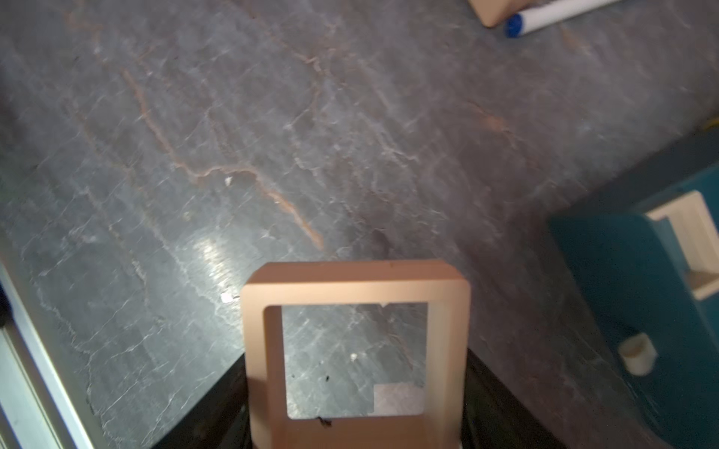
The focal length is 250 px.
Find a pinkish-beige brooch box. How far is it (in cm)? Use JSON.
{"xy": [356, 279], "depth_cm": 7.6}
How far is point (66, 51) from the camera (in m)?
0.185
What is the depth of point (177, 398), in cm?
17.8
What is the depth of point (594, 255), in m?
0.179
